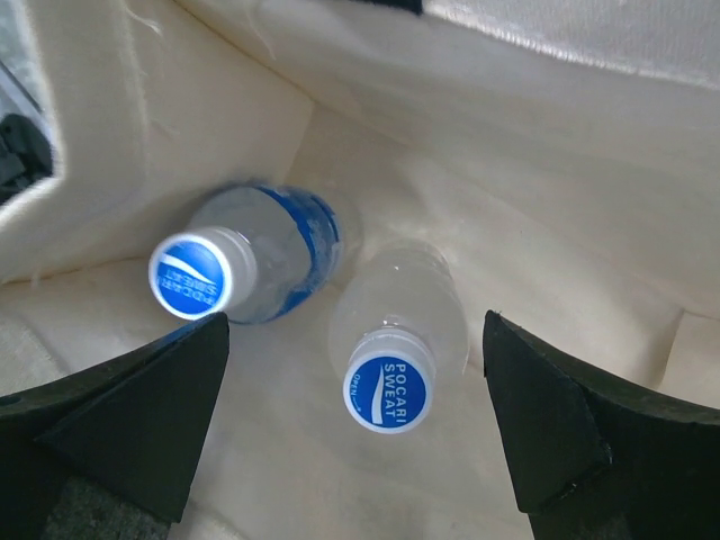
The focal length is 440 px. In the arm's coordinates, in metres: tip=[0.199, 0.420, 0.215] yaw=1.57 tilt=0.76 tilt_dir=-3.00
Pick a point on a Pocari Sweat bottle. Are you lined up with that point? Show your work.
Pocari Sweat bottle: pixel (399, 309)
Spot straight below the gripper: (367, 302)
Gap right in the image ~ 0.013 m
Gap up in the image ~ -0.002 m
Image right, in the arm's axes = (cos(yaw), sin(yaw)) = (cos(1.57), sin(1.57)) = (0.001, 1.000)
Image up, in the arm's axes = (-sin(yaw), cos(yaw)) = (-1.000, 0.001)
Move = gap right * image right + gap up * image up = 0.013 * (0.001, 1.000) + (-0.002) * (-1.000, 0.001) = (0.002, 0.013) m
New position = tip + move = (0.199, 0.420) + (0.002, 0.013) = (0.201, 0.433) m
Length of the move = sqrt(0.002**2 + 0.013**2) = 0.013 m
Lined up (within 0.02 m)? 0.013 < 0.02, so yes
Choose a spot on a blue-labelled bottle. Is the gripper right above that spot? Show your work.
Blue-labelled bottle: pixel (253, 264)
Spot straight below the gripper: (367, 302)
Gap right in the image ~ -0.039 m
Gap up in the image ~ 0.018 m
Image right, in the arm's axes = (cos(yaw), sin(yaw)) = (cos(1.57), sin(1.57)) = (0.001, 1.000)
Image up, in the arm's axes = (-sin(yaw), cos(yaw)) = (-1.000, 0.001)
Move = gap right * image right + gap up * image up = -0.039 * (0.001, 1.000) + 0.018 * (-1.000, 0.001) = (-0.018, -0.039) m
New position = tip + move = (0.199, 0.420) + (-0.018, -0.039) = (0.181, 0.381) m
Length of the move = sqrt((-0.018)**2 + (-0.039)**2) = 0.043 m
Lined up (within 0.02 m)? 0.043 >= 0.02, so no
